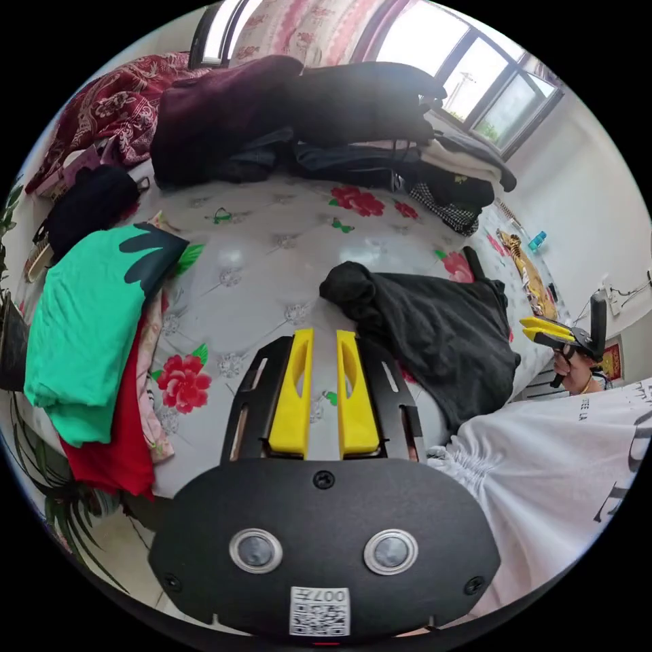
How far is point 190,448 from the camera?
165 mm

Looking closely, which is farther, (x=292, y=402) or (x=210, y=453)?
(x=210, y=453)

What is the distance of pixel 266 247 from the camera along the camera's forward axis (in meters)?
0.288

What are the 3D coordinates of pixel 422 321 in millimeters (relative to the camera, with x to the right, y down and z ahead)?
(153, -15, 285)

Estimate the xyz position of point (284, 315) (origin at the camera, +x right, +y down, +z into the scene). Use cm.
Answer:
(-6.0, -2.1, 25.8)

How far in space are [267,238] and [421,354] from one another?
0.319 m

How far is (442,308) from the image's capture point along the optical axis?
1.044ft

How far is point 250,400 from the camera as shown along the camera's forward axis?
7.4cm

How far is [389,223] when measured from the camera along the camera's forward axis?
398 millimetres

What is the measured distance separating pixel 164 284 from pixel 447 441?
51.5 centimetres

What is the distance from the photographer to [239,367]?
220 mm

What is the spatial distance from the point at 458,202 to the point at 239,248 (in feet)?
2.096

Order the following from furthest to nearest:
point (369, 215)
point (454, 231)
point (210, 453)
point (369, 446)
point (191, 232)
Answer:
1. point (454, 231)
2. point (369, 215)
3. point (191, 232)
4. point (210, 453)
5. point (369, 446)

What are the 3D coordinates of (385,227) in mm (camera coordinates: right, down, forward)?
(131, -236, 388)

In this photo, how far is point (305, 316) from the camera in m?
0.265

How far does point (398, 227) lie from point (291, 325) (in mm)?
357

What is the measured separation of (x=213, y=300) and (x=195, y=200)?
0.269m

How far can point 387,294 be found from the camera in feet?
0.859

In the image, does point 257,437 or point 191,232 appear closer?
point 257,437

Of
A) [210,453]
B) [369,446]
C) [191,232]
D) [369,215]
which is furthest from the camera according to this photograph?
[369,215]

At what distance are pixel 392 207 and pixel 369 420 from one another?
1.769ft

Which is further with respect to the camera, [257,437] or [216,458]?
[216,458]

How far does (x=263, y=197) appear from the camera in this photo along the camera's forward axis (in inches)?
12.98
